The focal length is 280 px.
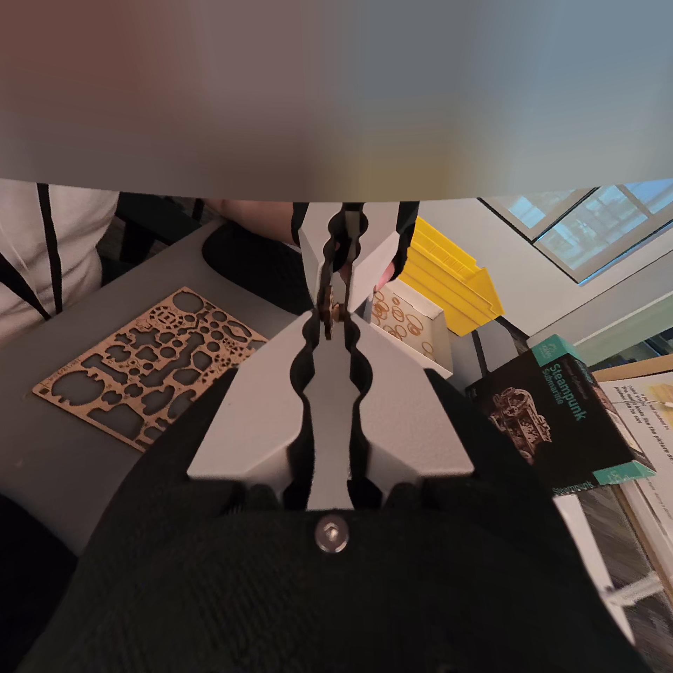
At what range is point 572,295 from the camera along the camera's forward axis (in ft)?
9.603

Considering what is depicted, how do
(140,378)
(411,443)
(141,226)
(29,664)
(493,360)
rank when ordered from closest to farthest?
(29,664)
(411,443)
(140,378)
(141,226)
(493,360)

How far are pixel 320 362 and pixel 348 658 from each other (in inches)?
13.16

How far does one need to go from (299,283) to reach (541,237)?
319.4cm

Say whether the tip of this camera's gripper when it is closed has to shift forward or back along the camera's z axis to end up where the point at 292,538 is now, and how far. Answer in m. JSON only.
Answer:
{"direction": "back", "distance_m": 0.104}

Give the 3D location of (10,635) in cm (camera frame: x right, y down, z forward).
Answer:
(-15.5, 14.2, 13.4)

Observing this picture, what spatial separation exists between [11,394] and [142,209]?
42.2cm

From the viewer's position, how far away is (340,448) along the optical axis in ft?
1.023

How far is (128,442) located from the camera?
0.699 ft

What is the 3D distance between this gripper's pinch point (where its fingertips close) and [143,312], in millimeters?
234

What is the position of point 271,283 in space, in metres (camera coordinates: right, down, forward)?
(-0.091, -0.074, 0.394)

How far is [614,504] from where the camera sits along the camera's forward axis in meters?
2.121

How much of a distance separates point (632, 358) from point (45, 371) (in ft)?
14.201

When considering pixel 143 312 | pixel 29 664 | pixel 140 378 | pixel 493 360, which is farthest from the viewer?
pixel 493 360

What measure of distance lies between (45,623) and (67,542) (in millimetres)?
41

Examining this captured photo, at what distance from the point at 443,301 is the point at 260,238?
14.90 inches

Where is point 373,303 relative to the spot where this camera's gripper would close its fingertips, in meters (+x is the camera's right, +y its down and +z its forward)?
(0.072, -0.050, 0.376)

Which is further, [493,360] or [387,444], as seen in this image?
[493,360]

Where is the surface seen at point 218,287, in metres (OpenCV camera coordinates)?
(-0.149, -0.062, 0.356)

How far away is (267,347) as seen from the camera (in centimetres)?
10.5

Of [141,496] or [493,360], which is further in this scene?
[493,360]

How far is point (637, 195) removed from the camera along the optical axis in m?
2.405

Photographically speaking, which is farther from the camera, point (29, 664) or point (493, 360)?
point (493, 360)

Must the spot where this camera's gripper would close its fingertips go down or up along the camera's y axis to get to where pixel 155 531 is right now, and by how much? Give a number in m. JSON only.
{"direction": "down", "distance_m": 0.050}

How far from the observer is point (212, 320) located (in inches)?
12.58

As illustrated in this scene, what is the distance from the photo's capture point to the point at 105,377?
0.231 metres

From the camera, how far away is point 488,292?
2.143 ft
